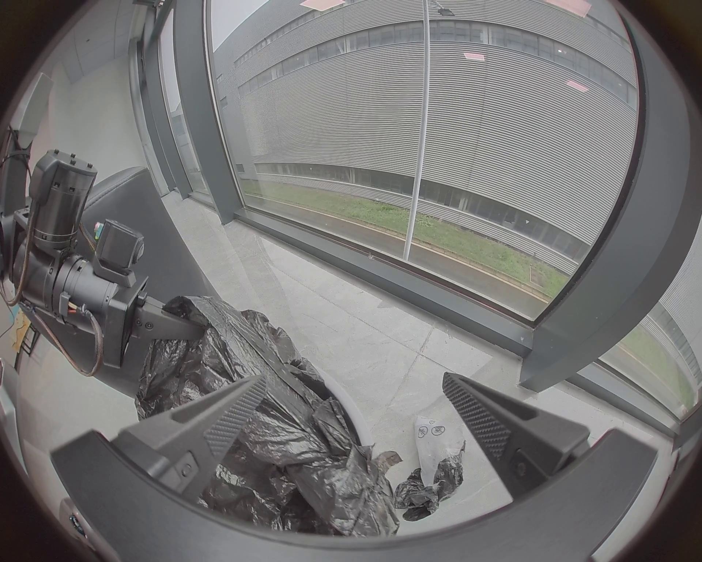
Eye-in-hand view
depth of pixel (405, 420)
Around 31.5 cm.
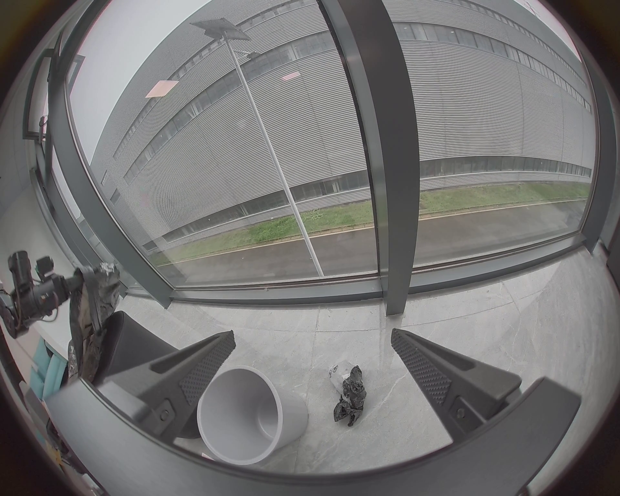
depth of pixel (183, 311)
Around 88.5 cm.
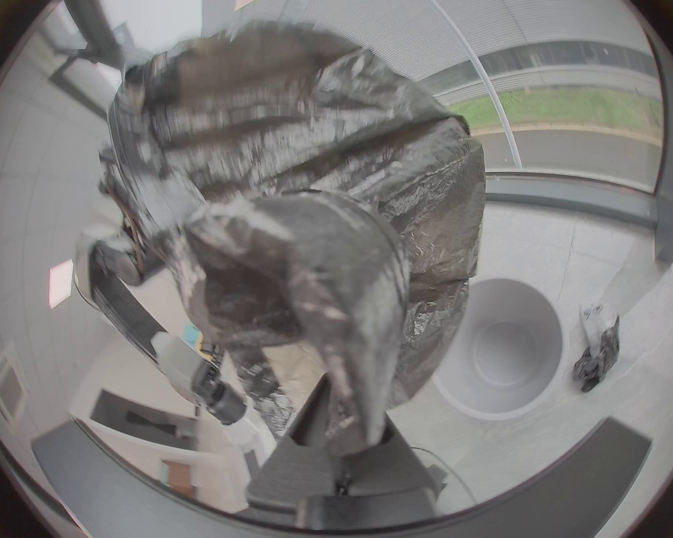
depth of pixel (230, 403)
Around 33.4 cm.
